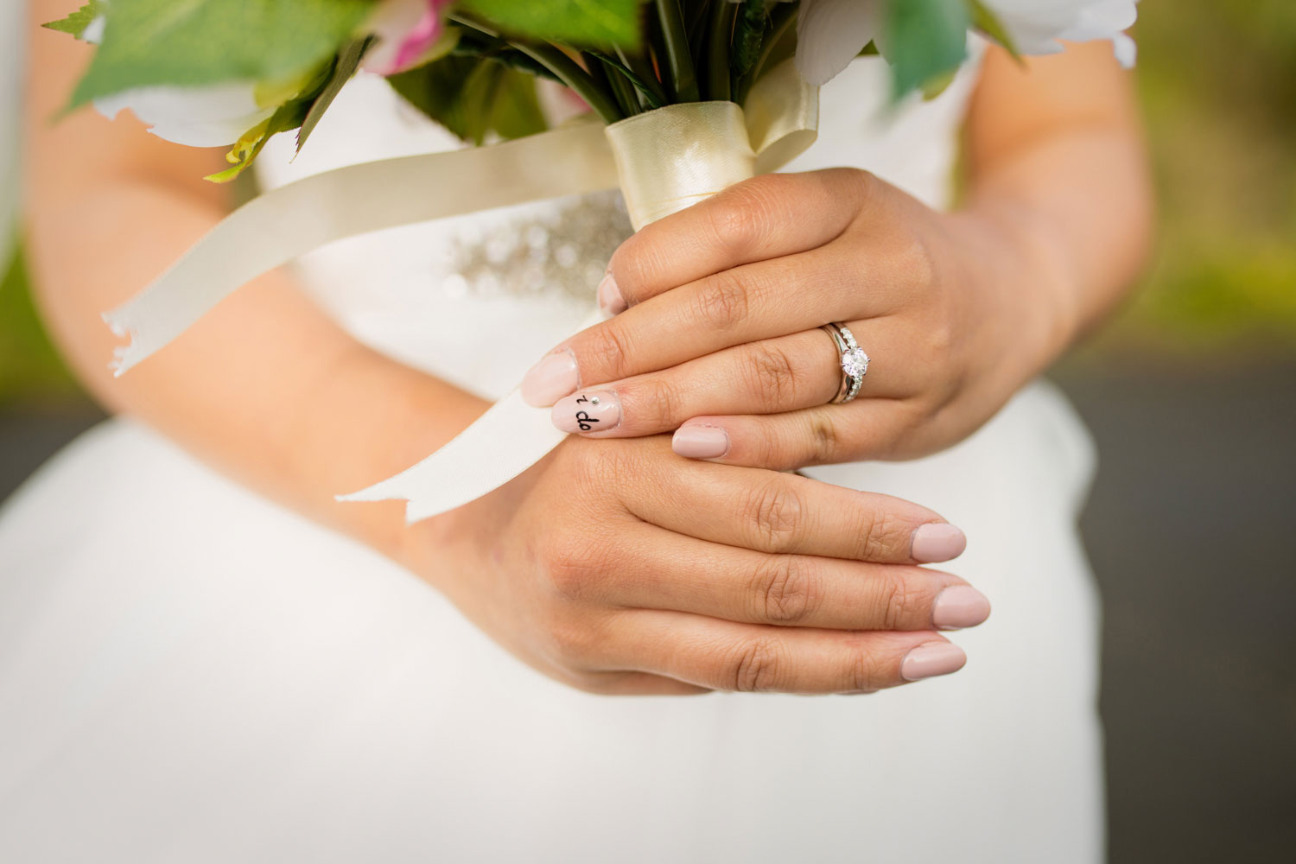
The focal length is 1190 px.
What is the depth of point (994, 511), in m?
0.532
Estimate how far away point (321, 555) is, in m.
0.510
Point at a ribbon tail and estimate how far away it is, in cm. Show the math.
Location: (349, 217)
Edges: (104, 314), (601, 131)
Span in the image = sqrt((601 - 104)^2 + (314 - 131)^2) = 530 px
Real span: about 15.9 cm
Distance = focal length * real span / span in the image = 1190 * 15.9 / 530 = 35.7 cm
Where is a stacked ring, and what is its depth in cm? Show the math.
Location: (848, 362)
Edges: (842, 324), (852, 398)
Span in the image = sqrt((852 - 842)^2 + (398 - 324)^2) = 75 px
Real span: about 2.2 cm
Distance = focal length * real span / span in the image = 1190 * 2.2 / 75 = 34.9 cm
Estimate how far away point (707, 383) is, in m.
0.329
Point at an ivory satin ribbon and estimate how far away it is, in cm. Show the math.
Location: (466, 186)
Edges: (119, 372), (814, 118)
Span in the image = sqrt((814 - 119)^2 + (372 - 118)^2) = 740 px
Real span: about 21.4 cm
Distance = focal length * real span / span in the image = 1190 * 21.4 / 740 = 34.4 cm
